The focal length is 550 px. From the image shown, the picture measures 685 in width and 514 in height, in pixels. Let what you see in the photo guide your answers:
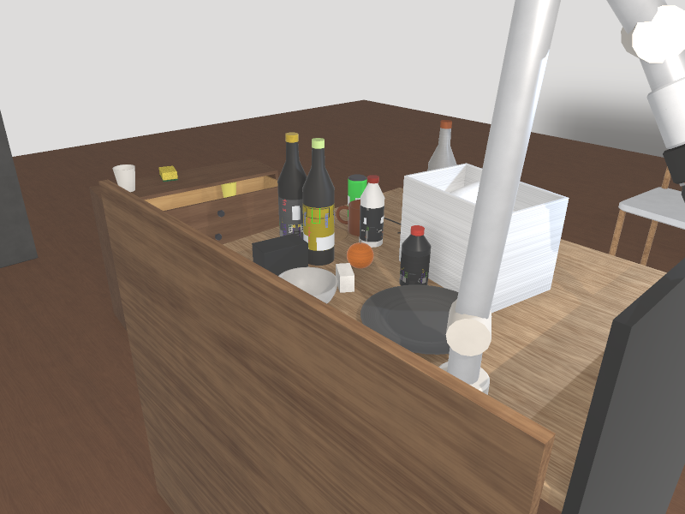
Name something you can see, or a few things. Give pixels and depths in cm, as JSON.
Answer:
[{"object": "box", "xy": [281, 254], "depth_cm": 122.6}, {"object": "block", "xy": [345, 277], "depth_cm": 120.8}, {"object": "plate", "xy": [411, 316], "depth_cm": 112.8}, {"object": "bottle", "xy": [372, 213], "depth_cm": 140.0}]

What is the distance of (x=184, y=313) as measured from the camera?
1047 millimetres

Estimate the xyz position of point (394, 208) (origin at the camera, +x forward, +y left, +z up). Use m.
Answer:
(1.701, -0.161, 0.150)

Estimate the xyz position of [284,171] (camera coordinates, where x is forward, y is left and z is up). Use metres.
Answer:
(1.313, 0.138, 0.204)

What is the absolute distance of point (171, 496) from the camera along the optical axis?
1.493 m

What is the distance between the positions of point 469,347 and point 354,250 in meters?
0.511

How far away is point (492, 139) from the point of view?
0.724 meters

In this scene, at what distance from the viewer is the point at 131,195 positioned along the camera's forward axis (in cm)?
110.1

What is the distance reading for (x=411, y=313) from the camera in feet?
3.741

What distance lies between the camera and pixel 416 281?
1.226 meters

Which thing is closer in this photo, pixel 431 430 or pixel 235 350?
pixel 431 430

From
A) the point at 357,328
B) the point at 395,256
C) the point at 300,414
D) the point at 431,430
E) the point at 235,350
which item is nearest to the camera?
the point at 431,430

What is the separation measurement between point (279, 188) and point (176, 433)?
0.632 meters

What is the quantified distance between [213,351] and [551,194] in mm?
771

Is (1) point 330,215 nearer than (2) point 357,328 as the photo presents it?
No

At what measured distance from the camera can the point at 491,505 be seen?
0.583 meters

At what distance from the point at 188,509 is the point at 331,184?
0.906 meters

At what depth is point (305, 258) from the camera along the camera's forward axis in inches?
49.88
